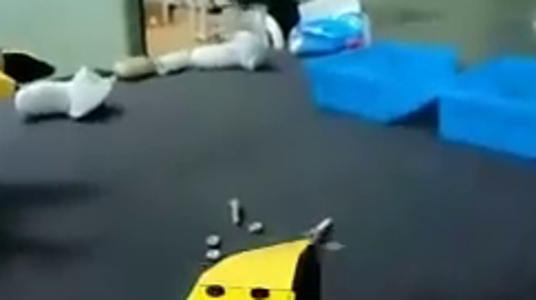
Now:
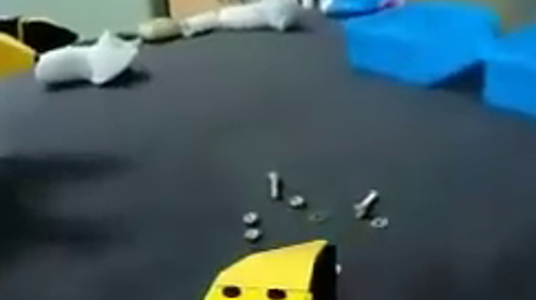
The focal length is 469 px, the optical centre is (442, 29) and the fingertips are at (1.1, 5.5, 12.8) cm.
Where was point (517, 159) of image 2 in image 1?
[470, 190]
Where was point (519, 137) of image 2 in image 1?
[474, 169]
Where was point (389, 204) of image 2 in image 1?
[344, 230]
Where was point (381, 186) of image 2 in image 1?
[338, 213]
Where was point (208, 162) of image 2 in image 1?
[179, 192]
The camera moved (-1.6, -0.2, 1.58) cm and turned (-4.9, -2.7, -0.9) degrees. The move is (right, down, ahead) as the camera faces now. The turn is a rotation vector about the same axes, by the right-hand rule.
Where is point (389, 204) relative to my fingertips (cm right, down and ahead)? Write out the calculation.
In image 1: (344, 230)
Lens distortion: too large to triangulate
Depth ≈ 26.9 cm
Right of the camera ≈ -3.2 cm
Down from the camera ≈ 10.6 cm
Offset = (right, down, depth) - fingertips = (-3.2, 10.6, 26.9) - (1.1, 5.5, 12.8) = (-4.3, 5.1, 14.1) cm
Between the fingers? no
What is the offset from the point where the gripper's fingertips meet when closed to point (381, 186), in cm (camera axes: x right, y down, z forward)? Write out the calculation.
In image 1: (338, 213)
Lens distortion: too large to triangulate
Depth ≈ 28.7 cm
Right of the camera ≈ -3.9 cm
Down from the camera ≈ 10.1 cm
Offset = (right, down, depth) - fingertips = (-3.9, 10.1, 28.7) - (1.1, 5.5, 12.8) = (-5.0, 4.6, 15.9) cm
Between the fingers? no
